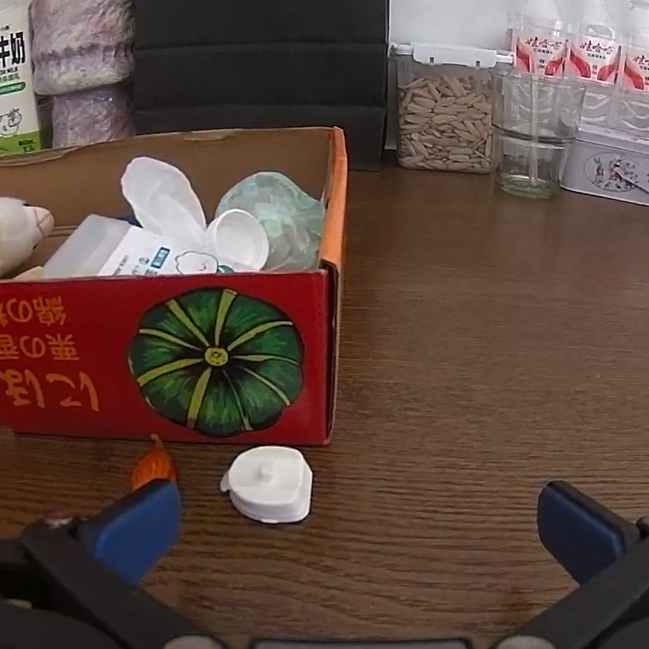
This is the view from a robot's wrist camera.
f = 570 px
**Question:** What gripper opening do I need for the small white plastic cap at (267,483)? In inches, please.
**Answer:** 1.1

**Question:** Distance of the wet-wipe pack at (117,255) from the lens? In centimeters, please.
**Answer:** 19.4

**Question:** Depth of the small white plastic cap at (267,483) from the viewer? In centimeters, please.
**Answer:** 17.5

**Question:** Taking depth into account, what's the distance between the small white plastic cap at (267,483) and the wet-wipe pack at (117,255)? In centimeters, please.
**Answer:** 10.0

